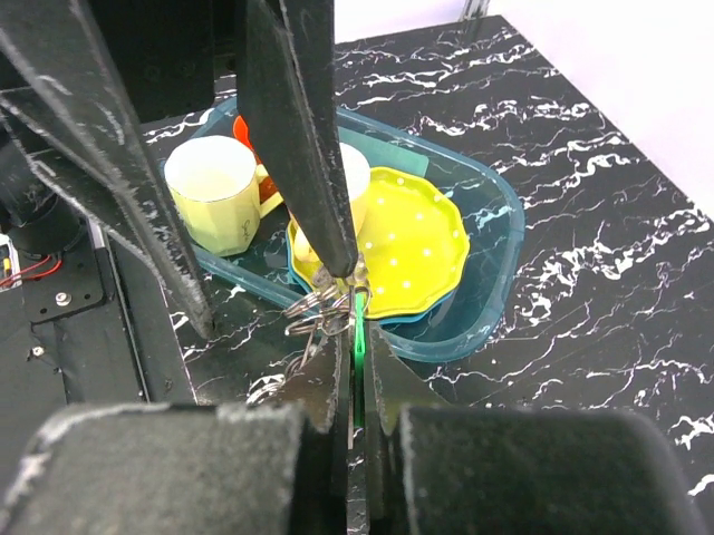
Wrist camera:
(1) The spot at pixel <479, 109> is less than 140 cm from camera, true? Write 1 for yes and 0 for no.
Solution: 1
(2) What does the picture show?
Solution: A dark gripper holds metal rings and a green piece in front of a teal tray with yellow cups and a yellow dotted plate, on a black marble-patterned surface.
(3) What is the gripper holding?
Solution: A bunch of metal rings with a green piece
